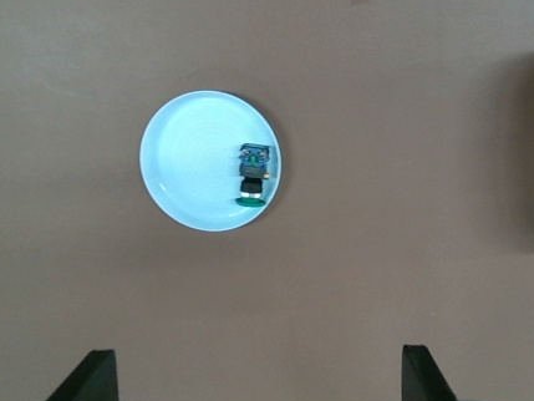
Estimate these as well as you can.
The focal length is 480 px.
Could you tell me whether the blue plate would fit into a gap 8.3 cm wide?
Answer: nope
